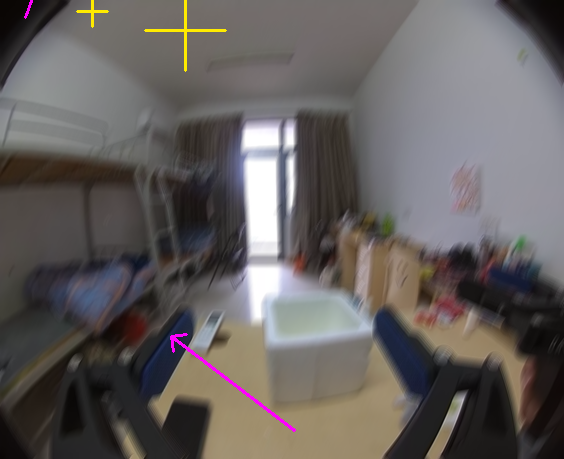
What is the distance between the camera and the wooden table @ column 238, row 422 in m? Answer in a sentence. Measured from the camera, the wooden table @ column 238, row 422 is 0.28 m away.
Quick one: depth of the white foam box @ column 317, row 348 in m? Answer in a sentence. The z-distance from the camera to the white foam box @ column 317, row 348 is 0.30 m.
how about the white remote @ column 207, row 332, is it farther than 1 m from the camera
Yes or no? no
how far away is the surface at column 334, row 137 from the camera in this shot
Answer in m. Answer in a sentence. The z-distance from the camera to the surface at column 334, row 137 is 3.46 m.
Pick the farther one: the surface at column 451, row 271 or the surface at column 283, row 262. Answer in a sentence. When the surface at column 451, row 271 and the surface at column 283, row 262 are compared by camera distance, the farther is the surface at column 283, row 262.
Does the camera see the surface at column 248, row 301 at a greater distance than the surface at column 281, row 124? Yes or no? no
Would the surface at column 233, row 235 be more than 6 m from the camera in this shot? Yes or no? no
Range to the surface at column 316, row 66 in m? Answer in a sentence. The surface at column 316, row 66 sits 2.31 m from the camera.
